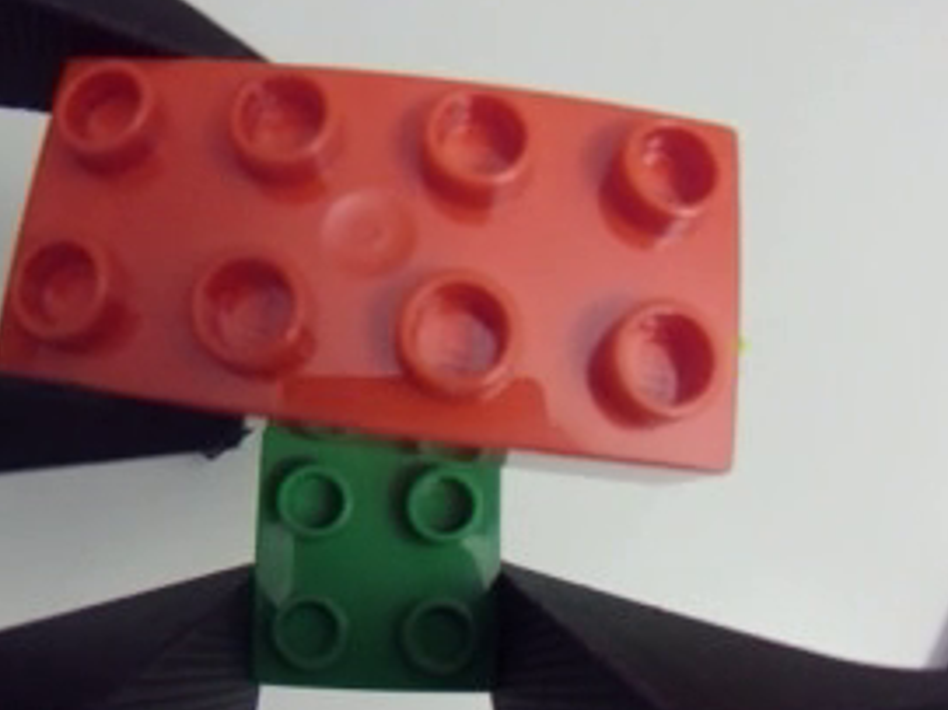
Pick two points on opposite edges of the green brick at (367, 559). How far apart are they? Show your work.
Physical size ≈ 3.0 cm
Edges: (257, 553), (498, 567)
Apparent size = √((498 − 257)² + (567 − 553)²) = 241 px
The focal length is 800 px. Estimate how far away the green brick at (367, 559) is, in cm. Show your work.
Distance from the camera = focal length × physical size / apparent size = 800 × 3.0 / 241 = 10.0 cm
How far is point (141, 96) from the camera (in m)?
0.062
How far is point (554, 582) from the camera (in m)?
0.089
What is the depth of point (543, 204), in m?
0.062
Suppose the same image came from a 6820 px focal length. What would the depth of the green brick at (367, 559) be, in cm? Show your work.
Distance from the camera = focal length × physical size / apparent size = 6820 × 3.0 / 241 = 84.9 cm
